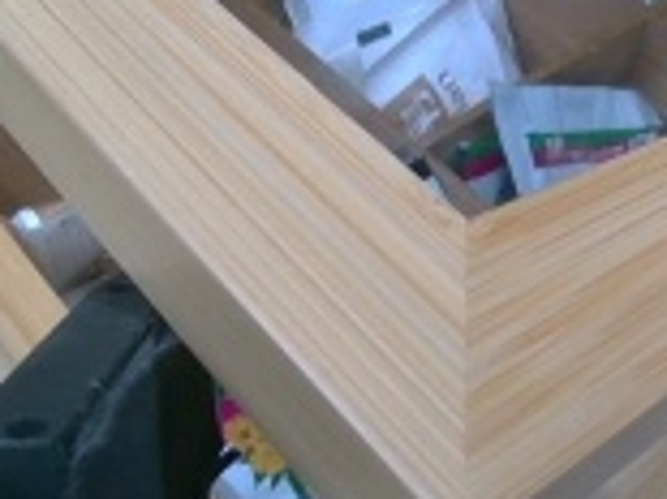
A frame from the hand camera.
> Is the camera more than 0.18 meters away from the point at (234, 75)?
no
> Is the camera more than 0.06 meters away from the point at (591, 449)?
yes
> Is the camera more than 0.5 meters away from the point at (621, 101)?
no
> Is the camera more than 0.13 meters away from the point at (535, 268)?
no
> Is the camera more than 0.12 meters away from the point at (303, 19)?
yes
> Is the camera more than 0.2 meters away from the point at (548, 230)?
no
